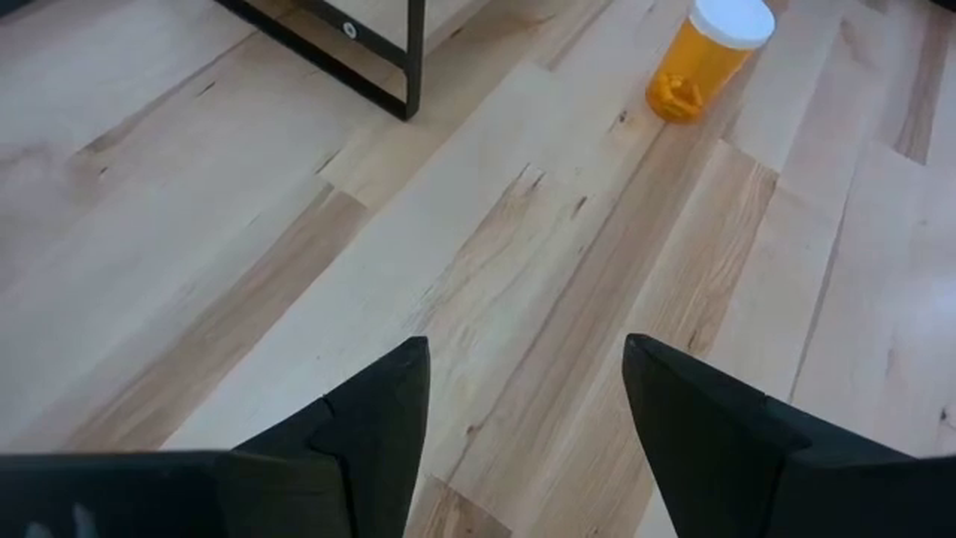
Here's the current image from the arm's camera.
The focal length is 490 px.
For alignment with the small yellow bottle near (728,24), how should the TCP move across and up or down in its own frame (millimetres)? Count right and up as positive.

[117, 93]

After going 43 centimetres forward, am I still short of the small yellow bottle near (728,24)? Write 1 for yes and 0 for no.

0

